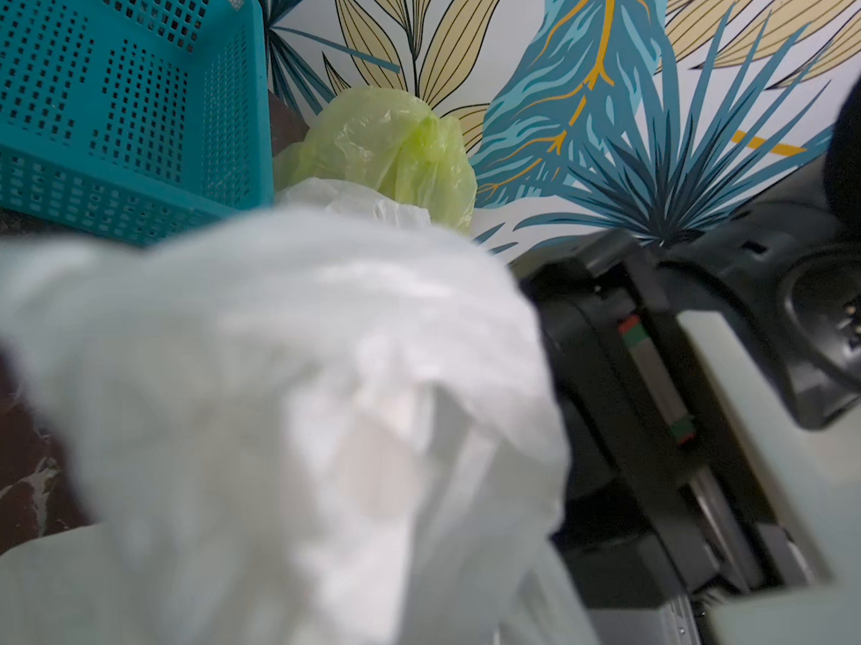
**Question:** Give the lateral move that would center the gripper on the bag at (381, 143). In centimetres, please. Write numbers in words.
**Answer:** Two centimetres left.

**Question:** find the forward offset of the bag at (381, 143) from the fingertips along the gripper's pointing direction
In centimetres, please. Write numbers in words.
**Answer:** Forty-four centimetres.

